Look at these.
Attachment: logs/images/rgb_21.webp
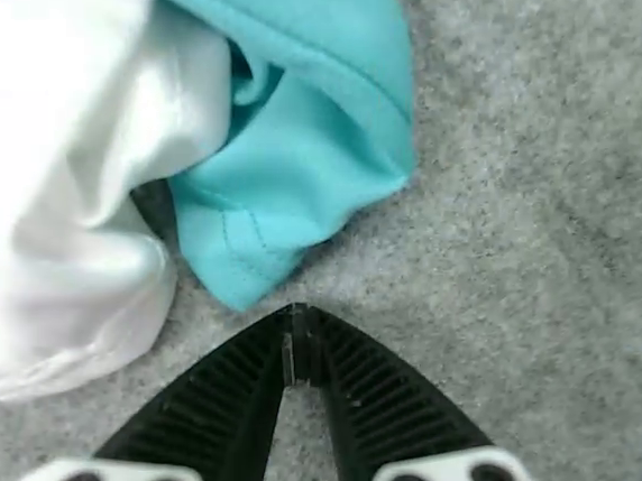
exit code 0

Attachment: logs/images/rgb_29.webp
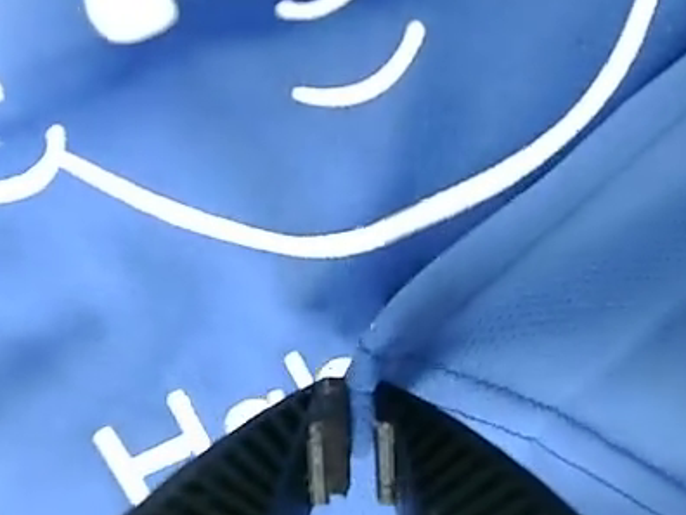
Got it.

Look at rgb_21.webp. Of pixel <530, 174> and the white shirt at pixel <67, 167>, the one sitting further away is pixel <530, 174>.
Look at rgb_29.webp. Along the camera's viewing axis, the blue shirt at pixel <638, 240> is 11.6 cm out.
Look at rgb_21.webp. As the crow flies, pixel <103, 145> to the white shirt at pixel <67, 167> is 0.6 cm.
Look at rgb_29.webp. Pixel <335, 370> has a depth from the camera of 12.8 cm.
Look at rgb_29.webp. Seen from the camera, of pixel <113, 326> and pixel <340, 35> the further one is pixel <113, 326>.
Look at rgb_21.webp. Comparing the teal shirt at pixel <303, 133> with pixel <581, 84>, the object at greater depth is pixel <581, 84>.
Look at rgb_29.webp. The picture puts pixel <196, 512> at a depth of 9.5 cm.
